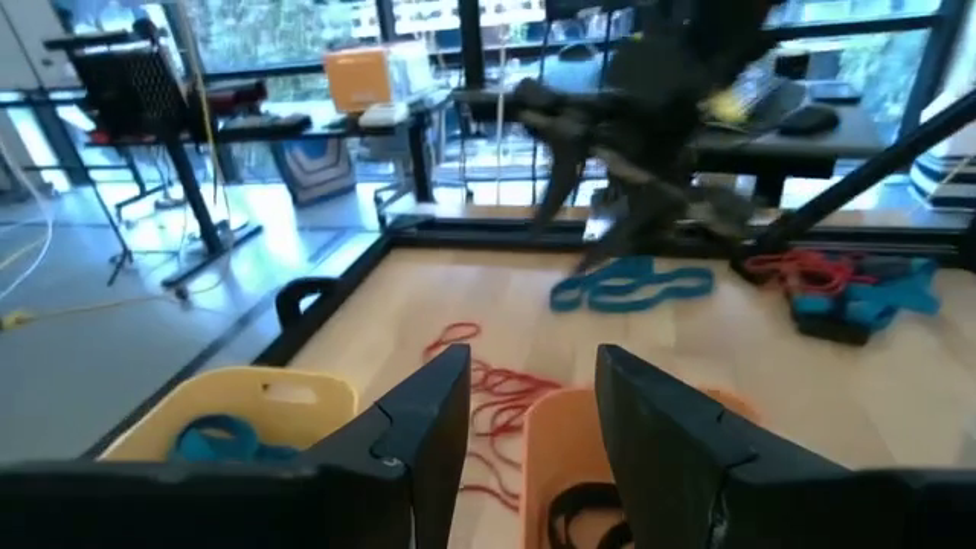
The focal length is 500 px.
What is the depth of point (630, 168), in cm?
32.4
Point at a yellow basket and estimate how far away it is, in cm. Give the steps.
Location: (296, 404)
Edge pixels: (142, 418), (357, 401)
Size in pixels = √((357 − 142)² + (418 − 401)²) = 216 px
True size ≈ 14.6 cm
Distance = focal length × true size / size in pixels = 500 × 14.6 / 216 = 33.8 cm
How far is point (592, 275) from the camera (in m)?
0.596
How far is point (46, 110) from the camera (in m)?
3.229
